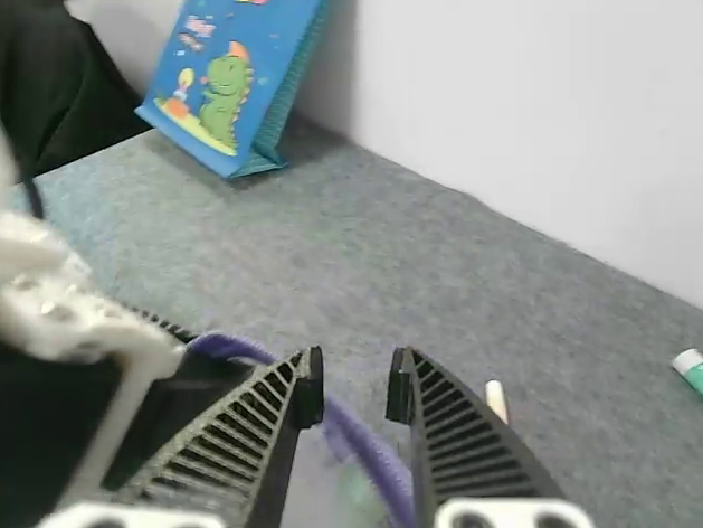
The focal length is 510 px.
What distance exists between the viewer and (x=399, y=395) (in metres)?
0.12

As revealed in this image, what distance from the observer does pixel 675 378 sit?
1.209 feet

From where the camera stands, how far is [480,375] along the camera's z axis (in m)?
0.38

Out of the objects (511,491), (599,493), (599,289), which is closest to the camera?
(511,491)

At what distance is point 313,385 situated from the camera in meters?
0.12

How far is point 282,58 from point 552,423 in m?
0.40

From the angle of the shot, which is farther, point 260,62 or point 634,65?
point 260,62

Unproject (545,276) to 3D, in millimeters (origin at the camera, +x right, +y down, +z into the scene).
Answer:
(167, 11, 439)

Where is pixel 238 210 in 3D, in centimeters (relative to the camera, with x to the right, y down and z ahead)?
(-11.6, -5.5, 52.1)

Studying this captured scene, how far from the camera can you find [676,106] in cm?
36.6

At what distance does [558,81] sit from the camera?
411mm

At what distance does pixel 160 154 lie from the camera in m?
0.60

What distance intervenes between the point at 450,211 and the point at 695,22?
0.787 ft

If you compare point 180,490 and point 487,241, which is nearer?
point 180,490

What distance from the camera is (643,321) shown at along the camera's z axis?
403 mm

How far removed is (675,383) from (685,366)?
0.047 ft

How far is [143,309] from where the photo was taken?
1.414 ft

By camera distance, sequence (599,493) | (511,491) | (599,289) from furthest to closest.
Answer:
1. (599,289)
2. (599,493)
3. (511,491)

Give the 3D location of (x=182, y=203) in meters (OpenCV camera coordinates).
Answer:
(-0.178, -0.064, 0.533)

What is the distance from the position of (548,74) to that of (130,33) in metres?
0.63

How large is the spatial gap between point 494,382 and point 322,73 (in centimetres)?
38.8

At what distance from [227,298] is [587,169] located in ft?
1.08

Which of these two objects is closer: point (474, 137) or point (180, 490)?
point (180, 490)
